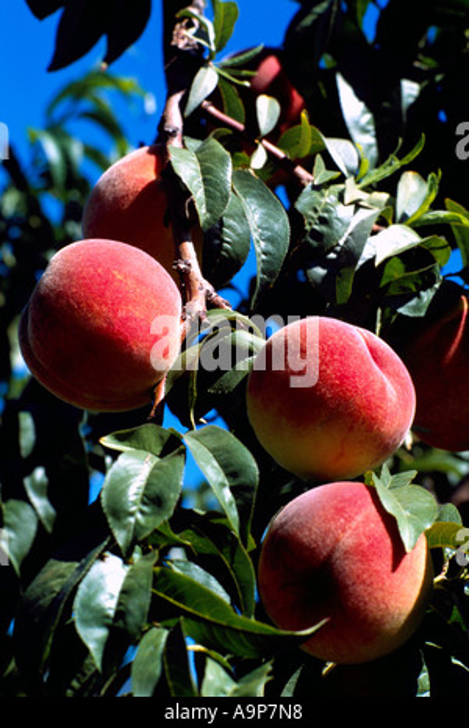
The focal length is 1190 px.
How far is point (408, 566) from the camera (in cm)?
51.3
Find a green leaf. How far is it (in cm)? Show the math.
Location: (221, 619)
Edges: (155, 586), (299, 644)
Size in the image = sqrt((299 - 155)**2 + (644 - 586)**2) = 155 px
Actual size ~ 6.1 cm
Distance = focal length * actual size / size in the image = 1190 * 6.1 / 155 = 46.8 cm
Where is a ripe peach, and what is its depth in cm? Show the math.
Location: (343, 574)
Edges: (289, 502), (397, 645)
Size in the image = sqrt((397 - 289)**2 + (645 - 502)**2) = 179 px
Actual size ~ 7.7 cm
Distance = focal length * actual size / size in the image = 1190 * 7.7 / 179 = 51.2 cm
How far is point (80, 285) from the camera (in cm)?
54.0
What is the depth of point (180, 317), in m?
0.562
